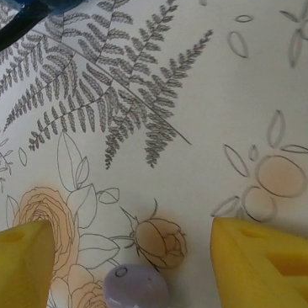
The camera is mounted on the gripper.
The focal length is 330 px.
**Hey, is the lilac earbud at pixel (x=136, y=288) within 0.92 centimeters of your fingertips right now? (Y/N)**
N.

